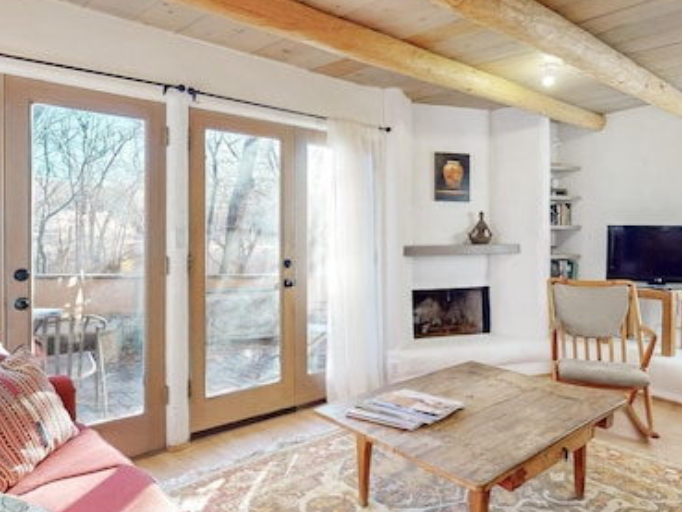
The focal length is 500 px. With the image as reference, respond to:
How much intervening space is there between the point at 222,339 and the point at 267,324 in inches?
13.2

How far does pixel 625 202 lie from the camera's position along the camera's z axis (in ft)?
15.0

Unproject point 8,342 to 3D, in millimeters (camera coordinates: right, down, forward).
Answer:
(-1603, 414, 2390)

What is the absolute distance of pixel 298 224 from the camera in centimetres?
353

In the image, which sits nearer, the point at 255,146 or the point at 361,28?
the point at 361,28

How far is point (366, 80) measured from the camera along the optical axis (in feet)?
12.1

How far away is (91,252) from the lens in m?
2.63

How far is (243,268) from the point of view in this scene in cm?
329

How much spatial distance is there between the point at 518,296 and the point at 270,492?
9.65ft

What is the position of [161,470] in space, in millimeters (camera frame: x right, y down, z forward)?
(-948, 1123, 2665)

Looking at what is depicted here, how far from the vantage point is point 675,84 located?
381 centimetres

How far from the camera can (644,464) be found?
2.71 metres

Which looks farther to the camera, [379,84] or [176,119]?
[379,84]

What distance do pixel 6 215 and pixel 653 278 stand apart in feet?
15.1

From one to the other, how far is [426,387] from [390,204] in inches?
70.8

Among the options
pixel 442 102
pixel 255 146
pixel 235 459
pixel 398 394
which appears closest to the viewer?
pixel 398 394

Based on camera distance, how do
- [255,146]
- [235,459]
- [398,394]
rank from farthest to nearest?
[255,146], [235,459], [398,394]

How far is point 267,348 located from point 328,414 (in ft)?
4.49

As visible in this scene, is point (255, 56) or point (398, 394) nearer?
point (398, 394)

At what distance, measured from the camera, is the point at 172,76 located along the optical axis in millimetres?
2820

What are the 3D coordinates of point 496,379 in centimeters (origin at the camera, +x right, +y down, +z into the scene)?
(80, 63, 264)

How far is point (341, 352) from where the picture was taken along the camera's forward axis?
12.0 ft

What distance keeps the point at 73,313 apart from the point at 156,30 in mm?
1616
